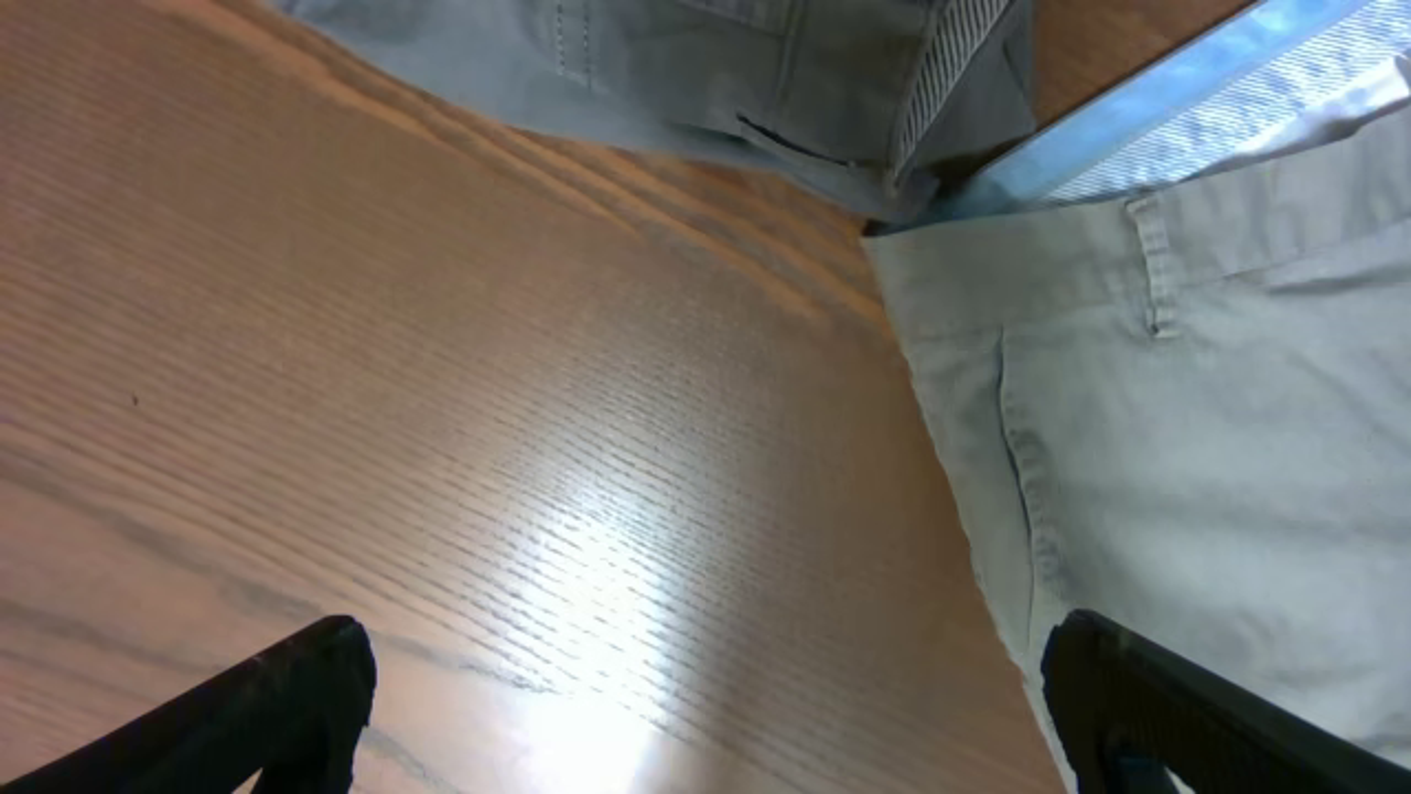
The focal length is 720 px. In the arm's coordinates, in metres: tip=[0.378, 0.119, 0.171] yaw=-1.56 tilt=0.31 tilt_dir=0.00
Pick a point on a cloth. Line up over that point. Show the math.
Cloth: pixel (1154, 338)
Spot straight below the gripper: (708, 417)
Offset right in the picture ≈ 0.166 m
Offset up in the picture ≈ 0.032 m
Picture right, in the arm's axes = (cos(yaw), sin(yaw)) = (cos(-1.56), sin(-1.56)) = (0.011, -1.000)
Picture up, in the arm's axes = (-sin(yaw), cos(yaw)) = (1.000, 0.011)
Move = offset right × picture right + offset up × picture up = 0.166 × (0.011, -1.000) + 0.032 × (1.000, 0.011) = (0.034, -0.166) m
Goal = tip + move = (0.378, 0.119) + (0.034, -0.166) = (0.412, -0.047) m
Distance to move = √(0.034² + (-0.166)²) = 0.169 m
Already lined up (within 0.02 m)? 0.169 ≥ 0.02, so no
